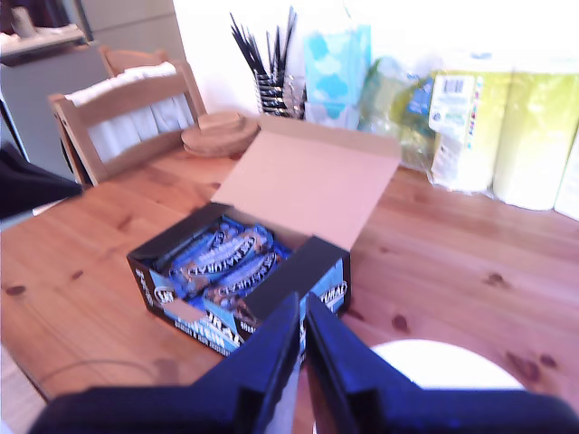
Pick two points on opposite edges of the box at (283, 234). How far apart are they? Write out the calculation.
Physical size: about 33.6 cm
Edges: (187, 333), (378, 137)
Size in the image = sqrt((378 - 187)^2 + (333 - 137)^2) = 274 px
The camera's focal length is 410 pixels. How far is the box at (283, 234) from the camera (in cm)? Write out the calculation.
Depth = focal length * physical size / size in the image = 410 * 33.6 / 274 = 50.3 cm
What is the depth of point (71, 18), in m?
2.242
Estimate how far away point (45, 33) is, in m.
2.125
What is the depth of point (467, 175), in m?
0.687
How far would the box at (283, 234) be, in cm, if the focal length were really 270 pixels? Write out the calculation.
Depth = focal length * physical size / size in the image = 270 * 33.6 / 274 = 33.1 cm
